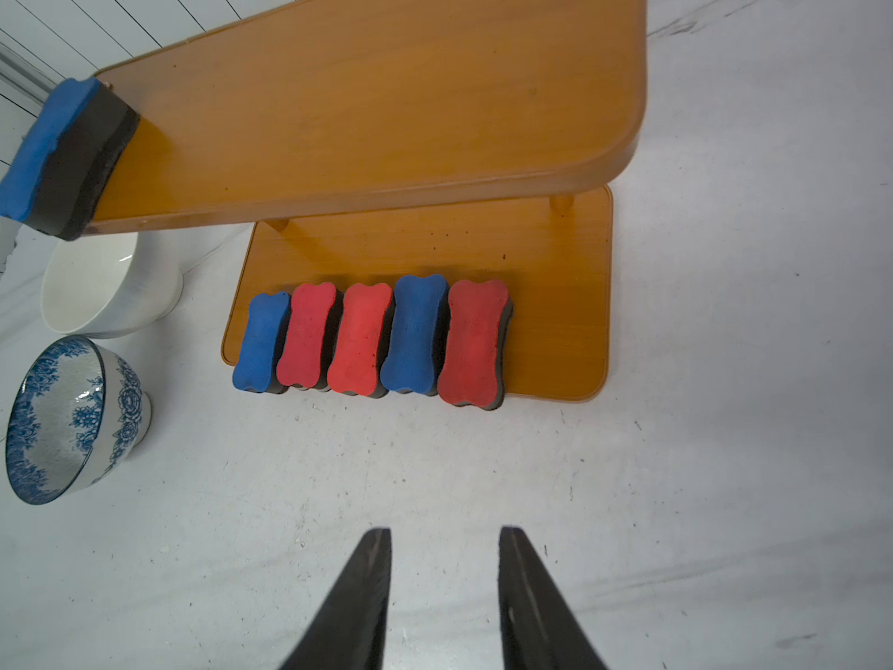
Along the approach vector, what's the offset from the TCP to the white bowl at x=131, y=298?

22.4 cm.

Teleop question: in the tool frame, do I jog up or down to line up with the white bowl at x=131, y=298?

Down.

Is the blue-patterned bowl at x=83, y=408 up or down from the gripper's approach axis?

Down.

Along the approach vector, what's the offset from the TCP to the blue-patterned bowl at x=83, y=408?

21.2 cm.

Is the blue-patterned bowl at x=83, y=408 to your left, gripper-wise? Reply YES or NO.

YES.

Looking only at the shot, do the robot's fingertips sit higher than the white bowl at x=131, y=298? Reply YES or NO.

NO.

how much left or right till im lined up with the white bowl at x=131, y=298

Left: 25.9 cm.

